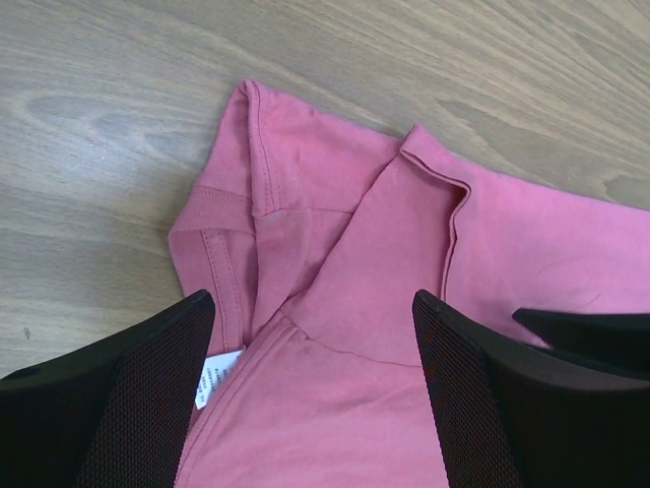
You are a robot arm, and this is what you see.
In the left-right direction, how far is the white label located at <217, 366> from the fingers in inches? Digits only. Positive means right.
-2.2
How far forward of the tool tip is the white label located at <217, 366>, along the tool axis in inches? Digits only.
0.4
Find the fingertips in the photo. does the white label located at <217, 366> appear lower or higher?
lower
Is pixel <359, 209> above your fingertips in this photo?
yes
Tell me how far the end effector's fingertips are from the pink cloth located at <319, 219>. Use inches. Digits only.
3.7
